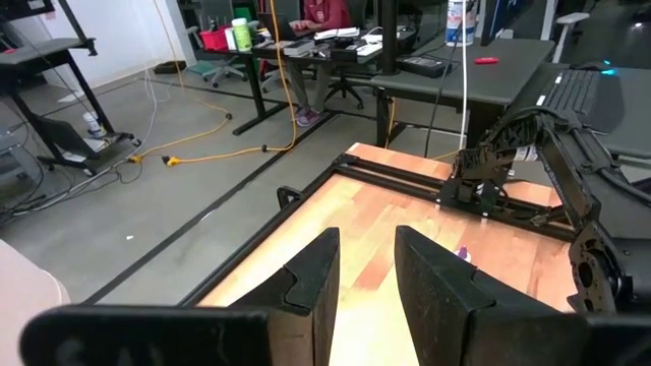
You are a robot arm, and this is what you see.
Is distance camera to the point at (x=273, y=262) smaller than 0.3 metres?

no

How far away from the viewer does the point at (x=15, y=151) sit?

2.55 metres

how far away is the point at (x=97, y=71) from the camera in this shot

4.38 metres

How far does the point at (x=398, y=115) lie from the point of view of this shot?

3.07 metres

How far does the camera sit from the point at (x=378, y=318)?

0.58 metres

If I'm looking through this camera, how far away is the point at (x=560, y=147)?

0.33 metres

